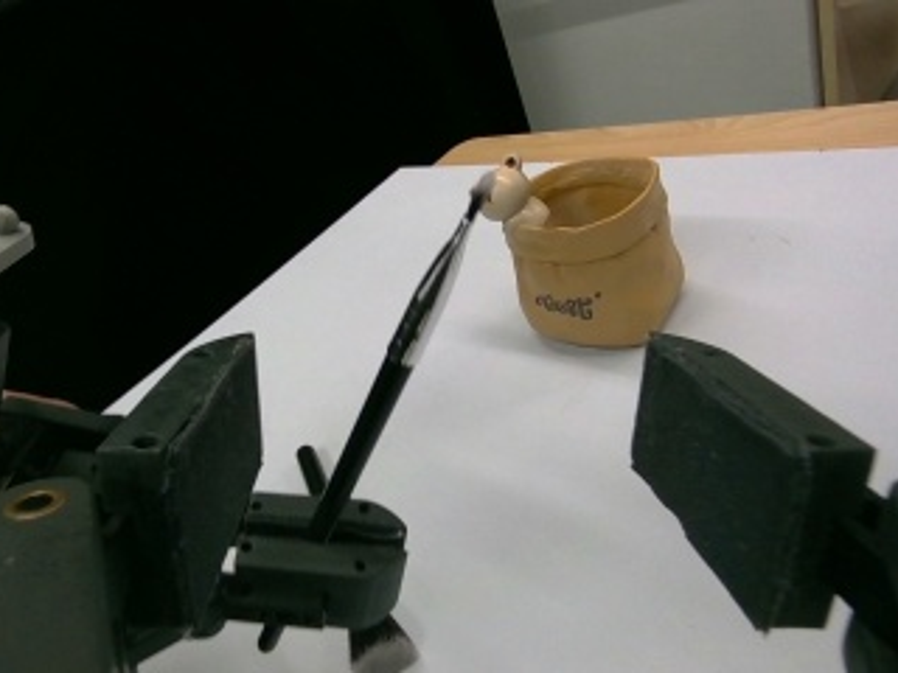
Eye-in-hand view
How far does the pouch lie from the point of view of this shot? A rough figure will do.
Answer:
28 centimetres
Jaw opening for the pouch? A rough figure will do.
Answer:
8 centimetres
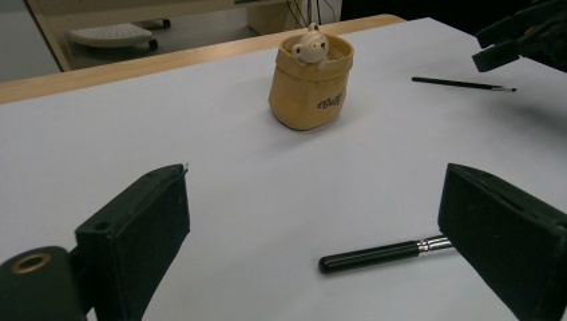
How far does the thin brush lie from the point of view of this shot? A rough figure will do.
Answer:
41 centimetres
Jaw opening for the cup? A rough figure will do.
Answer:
7 centimetres
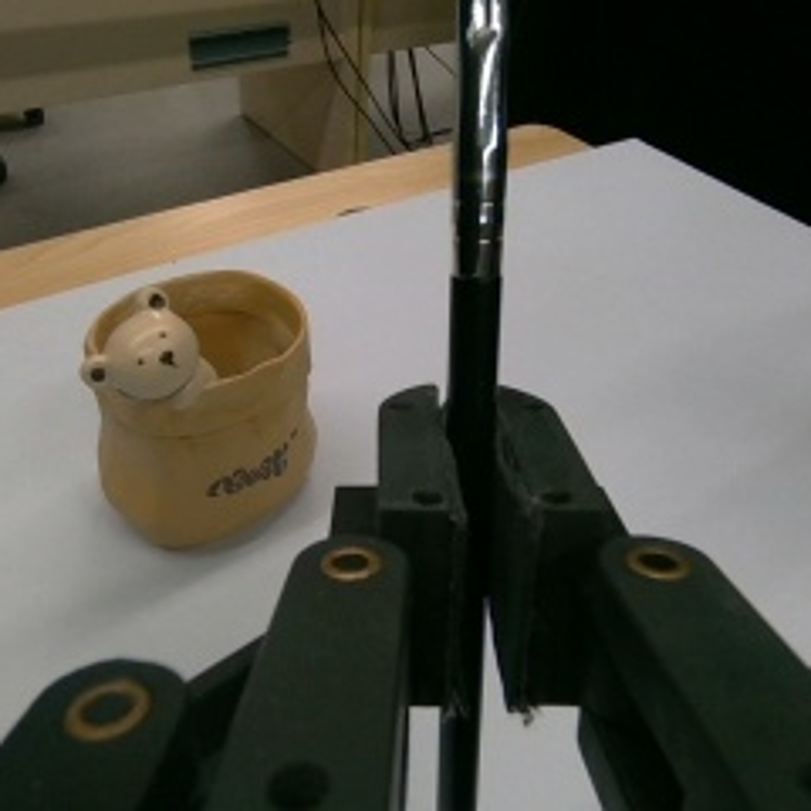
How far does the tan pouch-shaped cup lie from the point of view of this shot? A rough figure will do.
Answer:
24 centimetres
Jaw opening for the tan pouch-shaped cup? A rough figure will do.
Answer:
7 centimetres
